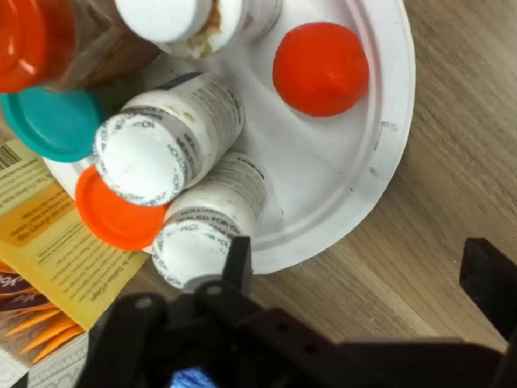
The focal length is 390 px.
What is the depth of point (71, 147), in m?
0.190
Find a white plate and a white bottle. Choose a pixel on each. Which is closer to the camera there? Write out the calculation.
White plate: pixel (330, 158), depth ≈ 23.0 cm
White bottle: pixel (163, 141), depth ≈ 15.3 cm
Depths: 15.3 < 23.0
Closer to the camera: white bottle
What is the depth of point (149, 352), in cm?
9.1
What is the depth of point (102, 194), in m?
0.202
